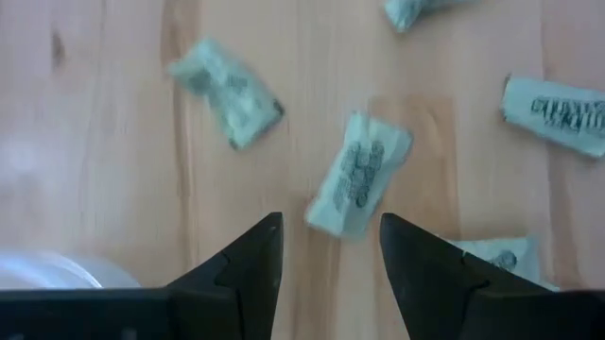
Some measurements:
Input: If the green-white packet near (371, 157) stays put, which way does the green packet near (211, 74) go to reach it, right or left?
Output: Right
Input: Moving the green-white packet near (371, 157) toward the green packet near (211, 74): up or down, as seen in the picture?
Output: Up
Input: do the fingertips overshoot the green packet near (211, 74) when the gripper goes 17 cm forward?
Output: Yes
